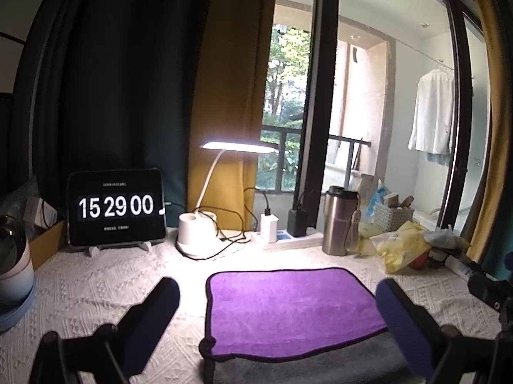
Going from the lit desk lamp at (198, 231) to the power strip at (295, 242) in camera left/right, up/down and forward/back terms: 228 millimeters to the right, 31 millimeters down and 70 millimeters forward.
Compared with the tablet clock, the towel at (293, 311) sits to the right in the photo.
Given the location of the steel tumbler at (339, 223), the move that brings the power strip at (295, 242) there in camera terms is 101 millimeters to the right, 49 millimeters up and 44 millimeters back.
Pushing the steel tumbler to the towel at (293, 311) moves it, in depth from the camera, closer
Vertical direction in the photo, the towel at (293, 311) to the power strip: up.
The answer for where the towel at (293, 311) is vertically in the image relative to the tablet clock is down.
